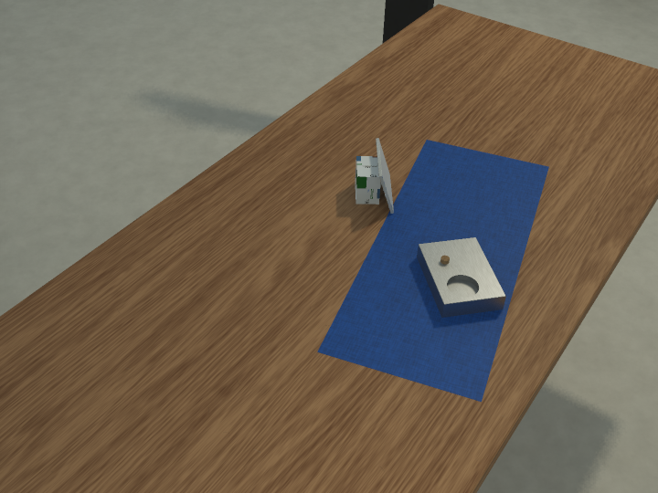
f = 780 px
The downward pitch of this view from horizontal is 42°.
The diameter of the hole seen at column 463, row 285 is 43 mm.
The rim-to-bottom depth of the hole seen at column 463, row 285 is 9 mm.
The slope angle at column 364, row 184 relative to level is 90°.
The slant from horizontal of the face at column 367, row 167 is 0°.
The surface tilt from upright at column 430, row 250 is 90°.
